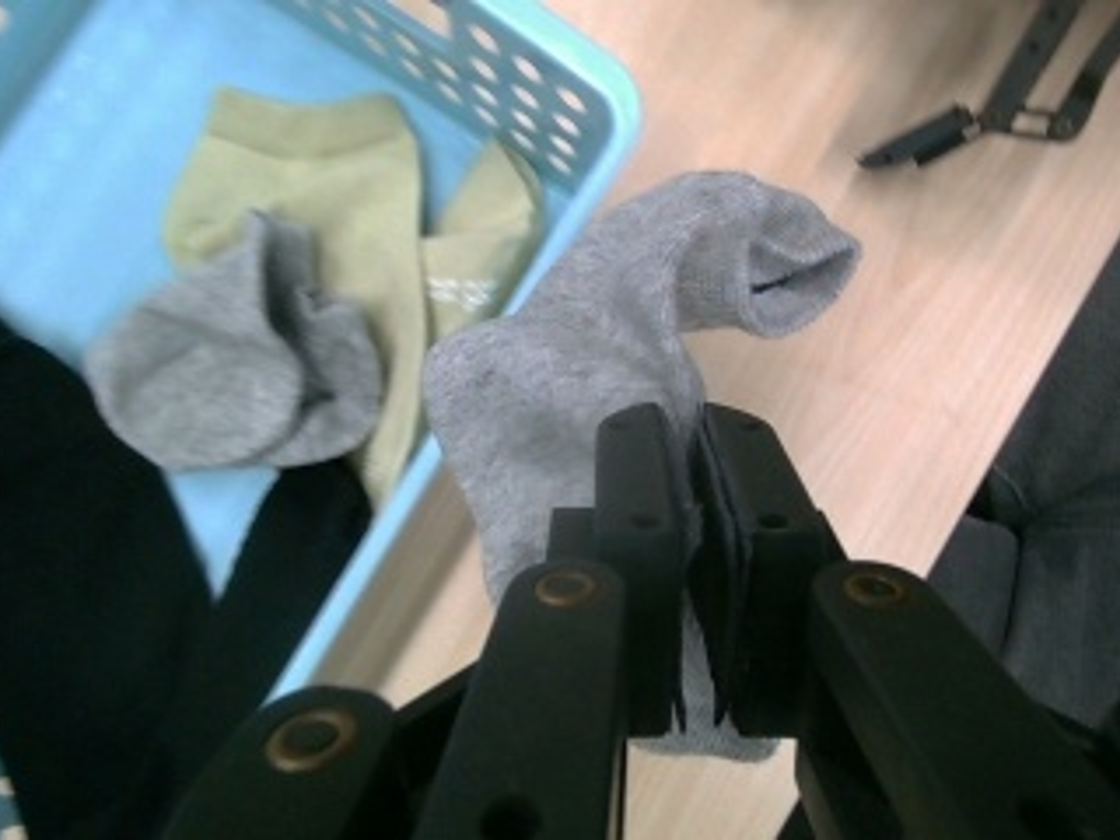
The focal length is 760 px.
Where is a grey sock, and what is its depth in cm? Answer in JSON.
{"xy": [232, 376], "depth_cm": 24.8}
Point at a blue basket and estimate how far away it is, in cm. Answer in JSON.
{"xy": [36, 99], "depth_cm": 26.4}
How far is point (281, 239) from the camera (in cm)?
24.6
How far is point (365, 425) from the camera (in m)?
0.254
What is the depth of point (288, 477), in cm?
26.1
